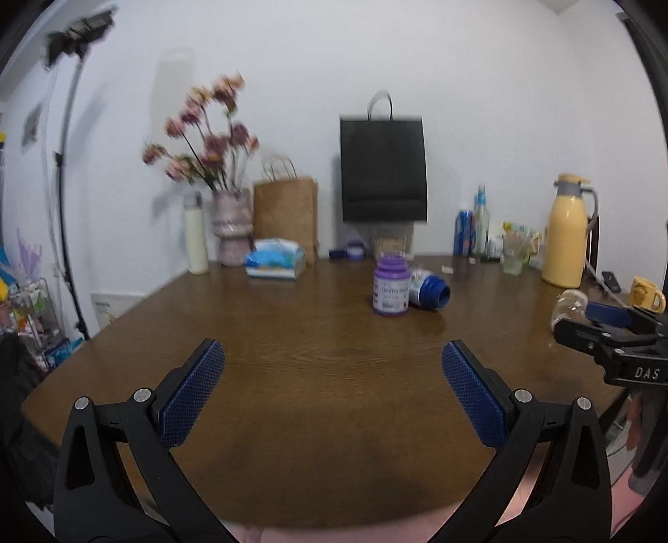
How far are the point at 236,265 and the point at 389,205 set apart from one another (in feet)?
1.61

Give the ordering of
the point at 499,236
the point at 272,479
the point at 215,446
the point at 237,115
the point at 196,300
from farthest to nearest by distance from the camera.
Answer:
the point at 499,236, the point at 237,115, the point at 196,300, the point at 215,446, the point at 272,479

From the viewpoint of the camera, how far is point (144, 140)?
711 mm

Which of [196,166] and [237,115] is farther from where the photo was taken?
[237,115]

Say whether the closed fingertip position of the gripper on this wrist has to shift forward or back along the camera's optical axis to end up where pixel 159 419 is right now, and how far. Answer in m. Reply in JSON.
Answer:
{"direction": "back", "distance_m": 0.076}

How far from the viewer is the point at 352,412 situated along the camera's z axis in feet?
0.72

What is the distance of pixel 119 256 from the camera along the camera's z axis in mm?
824

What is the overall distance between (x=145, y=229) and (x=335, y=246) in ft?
2.43

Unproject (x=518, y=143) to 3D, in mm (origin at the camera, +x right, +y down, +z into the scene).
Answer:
(775, -508, 769)

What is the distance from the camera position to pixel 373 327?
0.39 m

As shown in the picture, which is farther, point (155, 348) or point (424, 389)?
point (155, 348)

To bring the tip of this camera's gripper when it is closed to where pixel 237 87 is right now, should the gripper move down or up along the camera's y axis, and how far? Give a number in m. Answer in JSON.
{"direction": "up", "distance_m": 0.457}

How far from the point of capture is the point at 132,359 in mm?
265

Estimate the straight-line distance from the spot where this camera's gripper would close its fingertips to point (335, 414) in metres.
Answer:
0.14

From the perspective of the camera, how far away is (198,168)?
2.146ft

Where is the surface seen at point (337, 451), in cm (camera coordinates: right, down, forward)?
(0.5, 15.3, 17.3)

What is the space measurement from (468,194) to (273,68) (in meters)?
0.83

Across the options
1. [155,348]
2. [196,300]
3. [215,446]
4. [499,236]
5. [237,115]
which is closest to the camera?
[215,446]

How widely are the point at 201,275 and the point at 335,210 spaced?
0.46 m

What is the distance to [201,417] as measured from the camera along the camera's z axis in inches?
7.76

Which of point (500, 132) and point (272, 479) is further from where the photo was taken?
point (500, 132)

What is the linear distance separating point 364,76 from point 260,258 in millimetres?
696

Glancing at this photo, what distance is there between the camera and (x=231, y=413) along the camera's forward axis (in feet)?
0.68

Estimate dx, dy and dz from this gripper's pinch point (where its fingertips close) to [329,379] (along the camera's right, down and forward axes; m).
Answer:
(-0.002, 0.092, 0.138)

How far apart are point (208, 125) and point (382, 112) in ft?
1.94

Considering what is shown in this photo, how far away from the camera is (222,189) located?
2.252 ft

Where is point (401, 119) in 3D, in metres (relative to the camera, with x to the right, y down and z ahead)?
(0.203, -0.428, 0.647)
